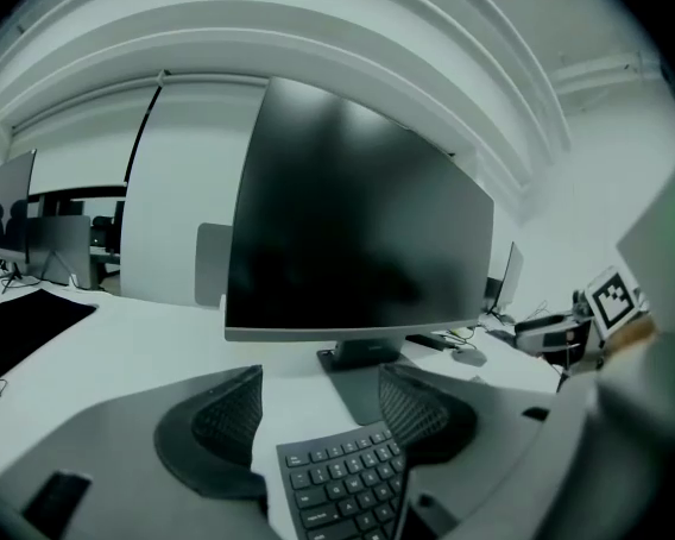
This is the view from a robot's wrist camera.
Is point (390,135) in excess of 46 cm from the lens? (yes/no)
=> No.
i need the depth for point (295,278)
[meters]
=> 0.192 m.
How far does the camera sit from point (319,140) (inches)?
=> 7.2 in.
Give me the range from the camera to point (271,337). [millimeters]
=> 186 mm.
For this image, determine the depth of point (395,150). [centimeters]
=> 22.9 cm.
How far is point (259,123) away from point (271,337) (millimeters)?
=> 239 mm.
